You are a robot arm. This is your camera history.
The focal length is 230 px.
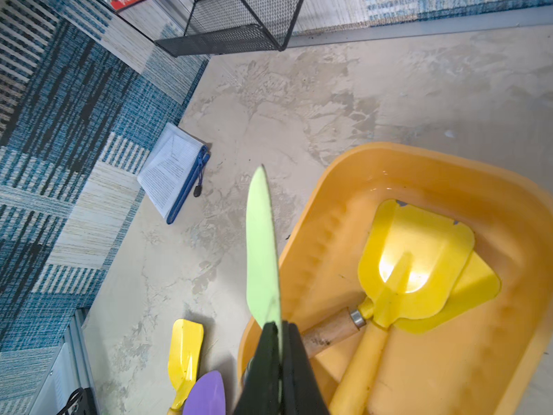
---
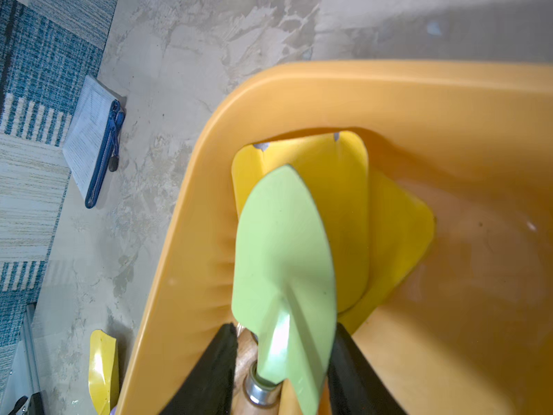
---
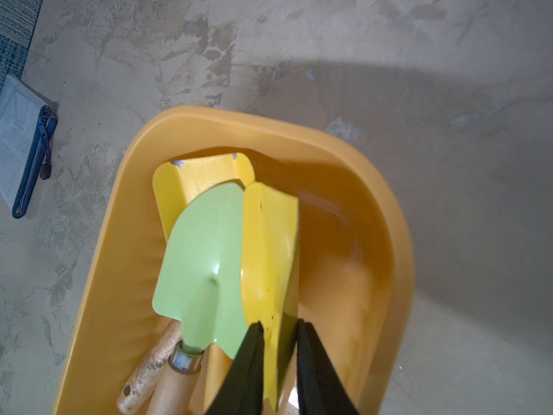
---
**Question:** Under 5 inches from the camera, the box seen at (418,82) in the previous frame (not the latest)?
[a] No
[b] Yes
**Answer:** [b]

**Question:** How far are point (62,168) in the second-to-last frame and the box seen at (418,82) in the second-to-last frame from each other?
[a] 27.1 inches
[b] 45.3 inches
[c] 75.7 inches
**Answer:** [a]

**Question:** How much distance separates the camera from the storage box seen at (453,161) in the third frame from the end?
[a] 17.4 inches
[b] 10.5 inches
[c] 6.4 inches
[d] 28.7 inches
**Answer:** [c]

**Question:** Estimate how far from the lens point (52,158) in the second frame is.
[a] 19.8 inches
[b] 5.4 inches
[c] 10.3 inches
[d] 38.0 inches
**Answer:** [a]

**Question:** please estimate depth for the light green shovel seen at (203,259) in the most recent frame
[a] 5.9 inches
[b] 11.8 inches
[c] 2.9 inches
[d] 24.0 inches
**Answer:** [a]

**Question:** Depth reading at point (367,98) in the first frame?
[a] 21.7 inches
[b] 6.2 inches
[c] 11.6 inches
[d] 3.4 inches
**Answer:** [c]

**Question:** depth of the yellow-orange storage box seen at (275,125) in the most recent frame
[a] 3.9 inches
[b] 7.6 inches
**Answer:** [a]

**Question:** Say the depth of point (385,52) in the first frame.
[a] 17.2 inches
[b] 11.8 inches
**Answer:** [b]

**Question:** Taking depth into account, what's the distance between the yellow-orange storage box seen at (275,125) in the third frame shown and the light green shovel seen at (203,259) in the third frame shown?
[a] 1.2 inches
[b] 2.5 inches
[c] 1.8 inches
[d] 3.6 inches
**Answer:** [d]

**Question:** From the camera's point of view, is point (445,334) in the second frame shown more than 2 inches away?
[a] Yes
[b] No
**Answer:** [a]

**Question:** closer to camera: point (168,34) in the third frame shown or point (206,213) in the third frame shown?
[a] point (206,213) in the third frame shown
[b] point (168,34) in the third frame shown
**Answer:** [a]

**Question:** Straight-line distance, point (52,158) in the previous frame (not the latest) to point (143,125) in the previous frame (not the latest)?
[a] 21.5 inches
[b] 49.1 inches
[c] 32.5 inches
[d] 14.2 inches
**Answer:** [d]

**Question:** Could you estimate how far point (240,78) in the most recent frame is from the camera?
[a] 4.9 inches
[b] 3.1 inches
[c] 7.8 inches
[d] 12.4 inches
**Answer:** [c]

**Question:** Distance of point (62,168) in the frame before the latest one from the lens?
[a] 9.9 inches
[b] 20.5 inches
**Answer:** [b]

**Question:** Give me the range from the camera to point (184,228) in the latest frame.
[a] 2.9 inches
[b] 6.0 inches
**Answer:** [b]

